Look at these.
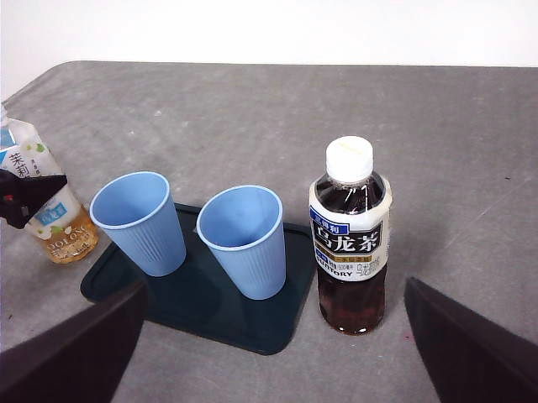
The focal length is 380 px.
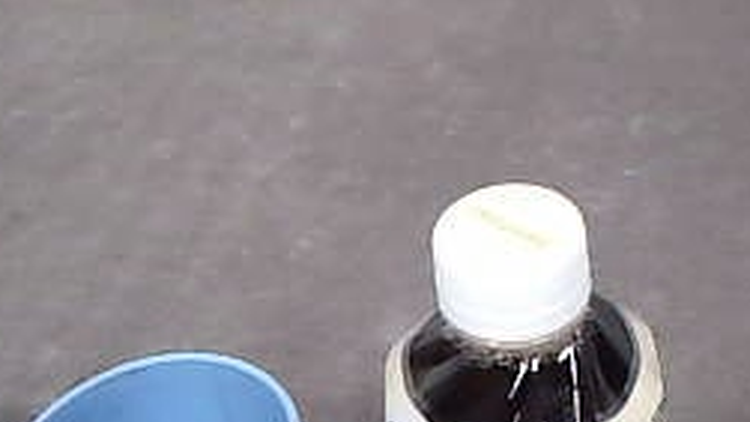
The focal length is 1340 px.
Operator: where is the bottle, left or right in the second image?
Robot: Right
